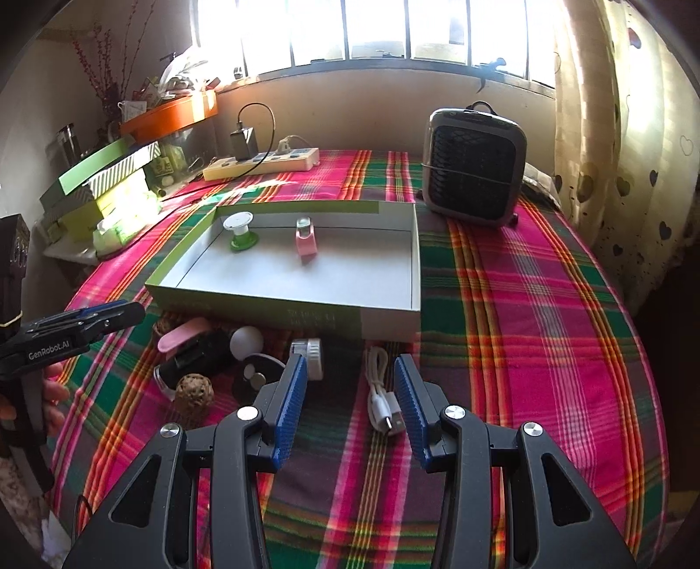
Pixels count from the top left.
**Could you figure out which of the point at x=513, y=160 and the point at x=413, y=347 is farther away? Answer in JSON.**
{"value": "point at x=513, y=160"}

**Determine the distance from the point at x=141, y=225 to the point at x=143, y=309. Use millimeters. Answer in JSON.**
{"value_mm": 309}

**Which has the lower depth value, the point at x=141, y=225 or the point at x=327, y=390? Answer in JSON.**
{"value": "point at x=327, y=390"}

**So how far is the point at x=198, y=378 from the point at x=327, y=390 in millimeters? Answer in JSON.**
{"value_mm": 86}

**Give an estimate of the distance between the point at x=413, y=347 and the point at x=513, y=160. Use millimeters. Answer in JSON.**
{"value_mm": 218}

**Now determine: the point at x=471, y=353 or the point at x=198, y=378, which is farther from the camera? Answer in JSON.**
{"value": "point at x=471, y=353"}

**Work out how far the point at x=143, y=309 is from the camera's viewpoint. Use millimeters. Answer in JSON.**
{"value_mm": 171}

